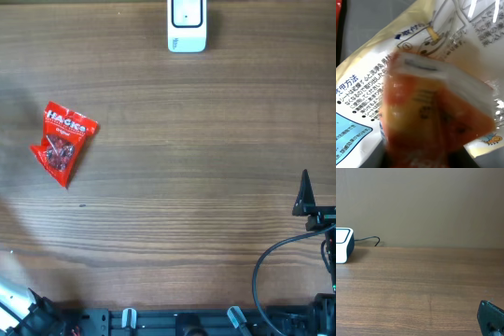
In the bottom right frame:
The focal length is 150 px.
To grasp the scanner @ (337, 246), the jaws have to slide left.
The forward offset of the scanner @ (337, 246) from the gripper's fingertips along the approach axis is 15 inches.
